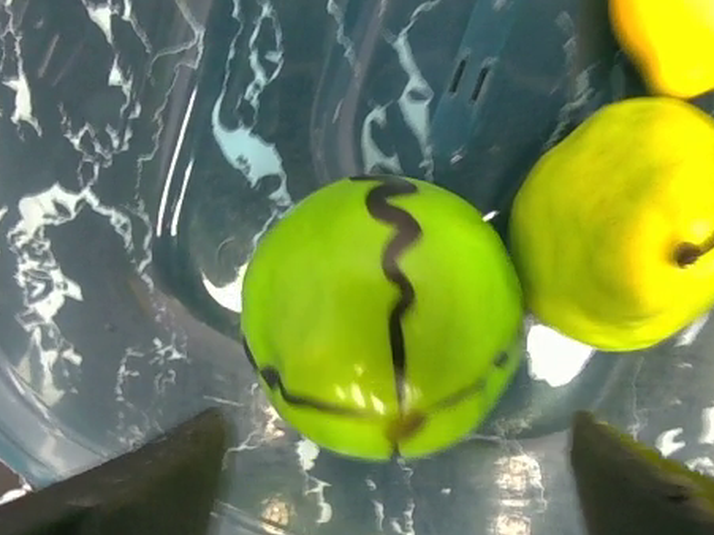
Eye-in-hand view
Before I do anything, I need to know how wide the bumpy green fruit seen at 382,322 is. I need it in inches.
3.0

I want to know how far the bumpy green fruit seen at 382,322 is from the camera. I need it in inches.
5.8

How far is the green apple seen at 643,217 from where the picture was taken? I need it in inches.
5.7

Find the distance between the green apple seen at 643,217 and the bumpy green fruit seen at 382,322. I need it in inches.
2.6

